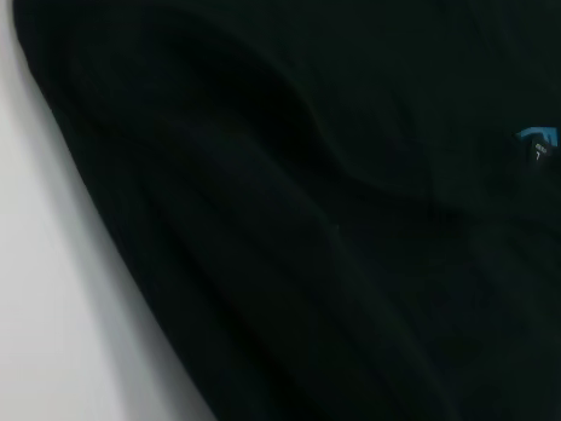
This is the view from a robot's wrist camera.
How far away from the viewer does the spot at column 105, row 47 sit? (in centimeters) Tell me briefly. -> Somewhere near 23.0 centimetres.
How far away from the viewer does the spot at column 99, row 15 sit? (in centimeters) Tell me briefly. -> Somewhere near 23.5 centimetres.
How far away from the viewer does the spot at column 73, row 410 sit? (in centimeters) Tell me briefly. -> Somewhere near 18.0 centimetres.
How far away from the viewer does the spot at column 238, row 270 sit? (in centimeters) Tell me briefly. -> Somewhere near 22.4 centimetres.
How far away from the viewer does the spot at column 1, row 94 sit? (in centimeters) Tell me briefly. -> Somewhere near 20.3 centimetres.
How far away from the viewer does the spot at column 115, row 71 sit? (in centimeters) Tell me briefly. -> Somewhere near 22.8 centimetres.
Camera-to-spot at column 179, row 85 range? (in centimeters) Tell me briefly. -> 24.5 centimetres from the camera.
